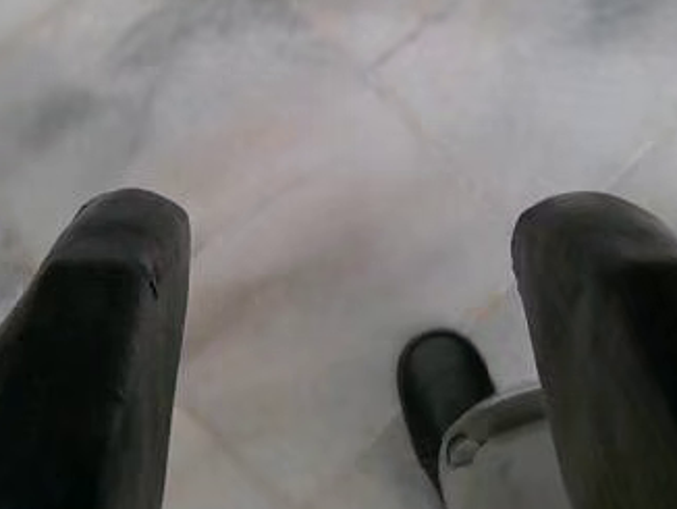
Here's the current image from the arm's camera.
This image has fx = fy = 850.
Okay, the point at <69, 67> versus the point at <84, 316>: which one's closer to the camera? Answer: point at <84, 316>
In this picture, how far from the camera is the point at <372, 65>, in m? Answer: 0.638
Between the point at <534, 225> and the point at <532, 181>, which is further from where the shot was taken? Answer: point at <532, 181>
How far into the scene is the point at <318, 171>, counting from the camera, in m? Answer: 0.643
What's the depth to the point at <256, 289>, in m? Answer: 0.648
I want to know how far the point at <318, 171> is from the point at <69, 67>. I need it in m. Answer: 0.212
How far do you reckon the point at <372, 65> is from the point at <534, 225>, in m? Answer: 0.557
